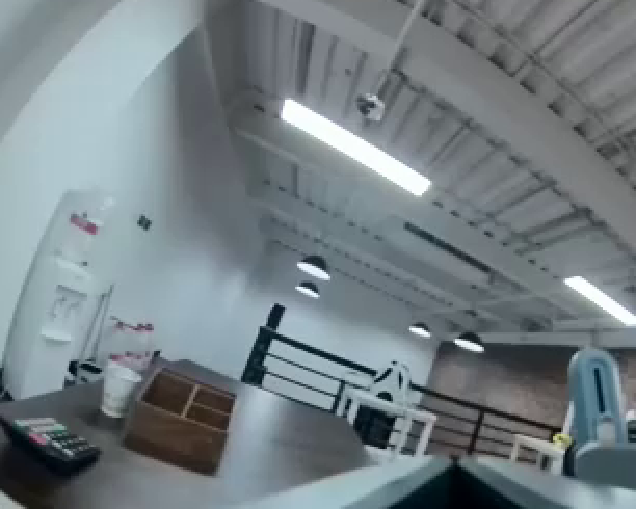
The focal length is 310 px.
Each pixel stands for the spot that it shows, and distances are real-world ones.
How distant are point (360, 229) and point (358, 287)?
101.7 centimetres

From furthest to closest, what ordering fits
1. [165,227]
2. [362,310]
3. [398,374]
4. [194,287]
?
[362,310] → [194,287] → [165,227] → [398,374]

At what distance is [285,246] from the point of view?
5975 mm

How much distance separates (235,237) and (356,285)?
2.04 metres

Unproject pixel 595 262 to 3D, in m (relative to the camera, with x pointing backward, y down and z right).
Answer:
(-2.504, -0.027, 2.930)

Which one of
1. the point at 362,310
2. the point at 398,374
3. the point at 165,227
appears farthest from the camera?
the point at 362,310

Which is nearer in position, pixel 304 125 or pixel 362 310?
pixel 304 125

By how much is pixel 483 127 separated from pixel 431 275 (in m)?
2.89

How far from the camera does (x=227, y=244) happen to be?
482.3 centimetres

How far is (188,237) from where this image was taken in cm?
366.4

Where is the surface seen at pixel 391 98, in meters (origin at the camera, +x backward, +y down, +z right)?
(-2.336, -1.217, 0.493)

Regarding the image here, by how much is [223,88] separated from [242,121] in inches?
25.84

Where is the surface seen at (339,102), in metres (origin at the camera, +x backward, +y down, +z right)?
(-2.715, -1.307, 0.126)

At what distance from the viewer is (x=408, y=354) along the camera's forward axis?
498.2cm

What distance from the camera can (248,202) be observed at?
4.89 meters

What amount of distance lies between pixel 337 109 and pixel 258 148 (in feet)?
5.36

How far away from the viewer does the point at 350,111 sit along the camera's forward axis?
107.42 inches

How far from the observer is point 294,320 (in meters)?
5.48

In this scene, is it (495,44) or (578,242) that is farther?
(578,242)

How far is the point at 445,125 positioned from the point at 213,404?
94.45 inches

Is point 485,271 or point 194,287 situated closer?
point 485,271

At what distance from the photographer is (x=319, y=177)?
414.3 centimetres

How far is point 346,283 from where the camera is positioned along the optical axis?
535.4 cm
